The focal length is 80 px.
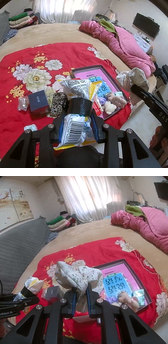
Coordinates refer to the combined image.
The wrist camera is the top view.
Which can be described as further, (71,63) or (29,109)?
(71,63)

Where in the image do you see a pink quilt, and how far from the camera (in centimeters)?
[122,42], 80.1 centimeters

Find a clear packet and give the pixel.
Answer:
[22, 104]

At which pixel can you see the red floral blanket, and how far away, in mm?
[48, 54], 511 mm

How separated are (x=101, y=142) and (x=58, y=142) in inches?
1.65

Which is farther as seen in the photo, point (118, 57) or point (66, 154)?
point (118, 57)

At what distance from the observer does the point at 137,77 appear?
4.98 inches

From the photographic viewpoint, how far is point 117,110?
342mm

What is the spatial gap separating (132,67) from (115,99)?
1.745ft

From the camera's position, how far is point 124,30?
0.90m

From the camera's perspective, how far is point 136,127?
33.11 inches

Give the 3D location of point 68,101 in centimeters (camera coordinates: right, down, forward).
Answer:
(-2.0, 2.4, 10.2)

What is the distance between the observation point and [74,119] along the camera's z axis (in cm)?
7.7

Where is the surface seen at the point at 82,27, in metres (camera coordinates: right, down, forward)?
(-0.004, -0.867, 1.003)

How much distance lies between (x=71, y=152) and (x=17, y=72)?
531 millimetres

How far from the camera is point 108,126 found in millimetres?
73

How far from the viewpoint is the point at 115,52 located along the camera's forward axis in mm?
797

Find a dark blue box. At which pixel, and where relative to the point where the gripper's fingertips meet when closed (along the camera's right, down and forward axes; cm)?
(38,101), offset (-16.0, 1.6, 12.7)

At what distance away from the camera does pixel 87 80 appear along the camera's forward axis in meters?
0.11

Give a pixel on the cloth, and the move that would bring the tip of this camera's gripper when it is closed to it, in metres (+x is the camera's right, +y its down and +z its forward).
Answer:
(131, 78), offset (0.098, -0.056, 0.004)

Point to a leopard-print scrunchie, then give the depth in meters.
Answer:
(57,103), 0.304 meters

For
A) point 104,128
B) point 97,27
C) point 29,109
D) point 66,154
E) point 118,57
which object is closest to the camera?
point 104,128

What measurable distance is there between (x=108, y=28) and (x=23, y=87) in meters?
1.23
